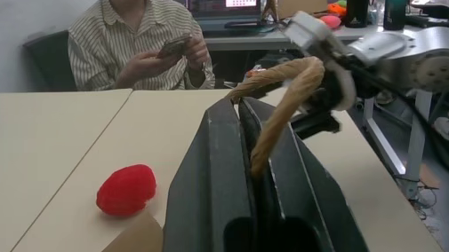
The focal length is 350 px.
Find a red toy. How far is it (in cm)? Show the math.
Location: (125, 190)
Opposite edges: (105, 213), (151, 168)
Apparent span = √((151 - 105)² + (213 - 168)²) = 64 px
True span ≈ 7.4 cm
Depth = focal length × true span / apparent span = 350 × 7.4 / 64 = 40.5 cm
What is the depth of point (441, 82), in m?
0.363
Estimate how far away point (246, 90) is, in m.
0.095
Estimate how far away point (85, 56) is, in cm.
108.8
